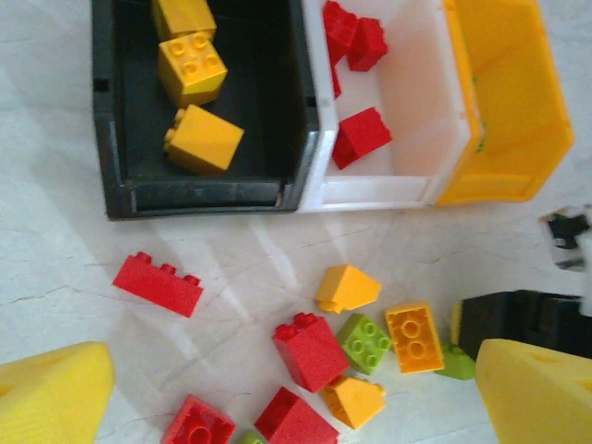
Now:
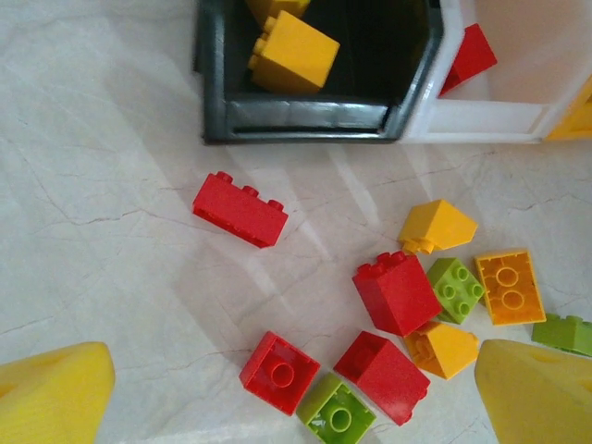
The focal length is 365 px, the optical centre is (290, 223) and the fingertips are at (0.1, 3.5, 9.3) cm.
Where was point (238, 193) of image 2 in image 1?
[155, 272]
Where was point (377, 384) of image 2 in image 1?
[291, 438]
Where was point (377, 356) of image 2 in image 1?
[290, 413]
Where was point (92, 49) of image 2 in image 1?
[21, 137]
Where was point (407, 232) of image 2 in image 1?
[321, 292]
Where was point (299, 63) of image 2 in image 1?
[204, 149]
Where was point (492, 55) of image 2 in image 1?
[388, 133]
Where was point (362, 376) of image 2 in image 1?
[276, 432]
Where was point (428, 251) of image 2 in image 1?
[337, 311]
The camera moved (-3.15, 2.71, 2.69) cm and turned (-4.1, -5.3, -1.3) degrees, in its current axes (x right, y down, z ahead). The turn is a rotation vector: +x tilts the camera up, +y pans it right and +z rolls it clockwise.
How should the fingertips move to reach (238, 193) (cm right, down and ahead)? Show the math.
In image 1: (155, 272)
Lens distortion: small
Without the rotation = (155, 272) rotated by (4.1, 5.3, 1.3) degrees = (192, 242)
Disparity in y = 242 - 193 = 49 px
Pixels from centre = 242 - 223 = 19 px
Depth = (focal length * move down - pixels from centre * move ahead) / disparity = (365 * 2.71 - 19 * 2.69) / 49 = (989.15 - 51.11) / 49 = 938.04 / 49 = 19.1 cm
Right of the camera = (x - centre x) * depth / focal length = (238 - 290) * 19.1 / 365 = -2.7 cm
Down from the camera = (y - centre y) * depth / focal length = (193 - 223) * 19.1 / 365 = -1.6 cm
Offset = (right, down, depth) - fingertips = (-2.7, -1.6, 19.1) - (0.1, 3.5, 9.3) = (-2.8, -5.1, 9.8) cm
If I closed now, would that point be between the fingertips? no
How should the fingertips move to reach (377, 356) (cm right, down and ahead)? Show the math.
In image 1: (290, 413)
Lens distortion: small
Without the rotation = (290, 413) rotated by (4.1, 5.3, 1.3) degrees = (319, 382)
Disparity in x = 319 - 377 = -58 px
Pixels from centre = 319 - 290 = 29 px
Depth = (focal length * move right - pixels from centre * move ahead) / disparity = (365 * (-3.15) - 29 * 2.69) / (-58) = (-1149.75 - 78.01) / (-58) = -1227.76 / (-58) = 21.2 cm
Right of the camera = (x - centre x) * depth / focal length = (377 - 290) * 21.2 / 365 = 5.1 cm
Down from the camera = (y - centre y) * depth / focal length = (356 - 223) * 21.2 / 365 = 7.7 cm
Offset = (right, down, depth) - fingertips = (5.1, 7.7, 21.2) - (0.1, 3.5, 9.3) = (5.0, 4.2, 11.9) cm
If I closed now, would that point be between the fingertips? no
